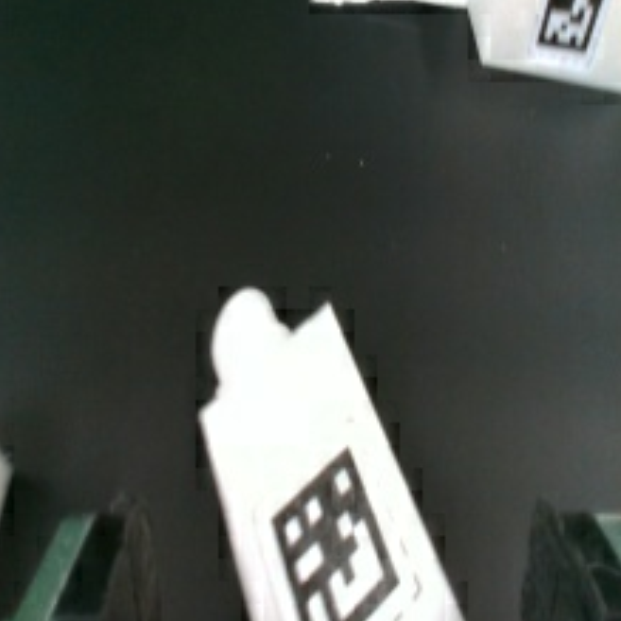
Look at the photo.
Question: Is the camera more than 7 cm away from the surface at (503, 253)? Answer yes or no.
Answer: yes

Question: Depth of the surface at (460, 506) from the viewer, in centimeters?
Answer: About 13.3 cm.

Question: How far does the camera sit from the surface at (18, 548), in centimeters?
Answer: It's roughly 13.1 cm from the lens.

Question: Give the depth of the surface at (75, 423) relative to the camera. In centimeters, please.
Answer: The camera is 14.5 cm from the surface at (75, 423).

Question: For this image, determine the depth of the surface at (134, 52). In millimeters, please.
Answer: That's 209 mm.

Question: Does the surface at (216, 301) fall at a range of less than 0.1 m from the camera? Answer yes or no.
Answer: no

